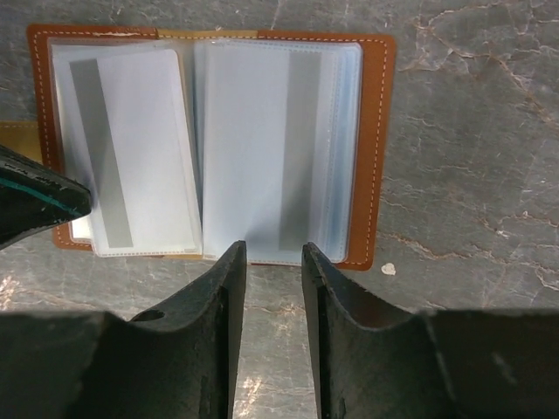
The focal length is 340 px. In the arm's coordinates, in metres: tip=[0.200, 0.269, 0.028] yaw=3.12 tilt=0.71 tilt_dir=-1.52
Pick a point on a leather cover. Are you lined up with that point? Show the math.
Leather cover: pixel (379, 47)
Spot straight below the gripper: (274, 245)
Gap right in the image ≈ 0.045 m
Gap up in the image ≈ 0.087 m
Image right, in the arm's axes = (cos(yaw), sin(yaw)) = (cos(3.12), sin(3.12)) = (-1.000, 0.022)
Image up, in the arm's axes = (-sin(yaw), cos(yaw)) = (-0.022, -1.000)
Move = gap right * image right + gap up * image up = 0.045 * (-1.000, 0.022) + 0.087 * (-0.022, -1.000) = (-0.047, -0.086) m
New position = tip + move = (0.200, 0.269) + (-0.047, -0.086) = (0.153, 0.183) m
Length of the move = sqrt((-0.047)^2 + (-0.086)^2) = 0.098 m
Lined up (within 0.02 m)? 0.098 >= 0.02, so no
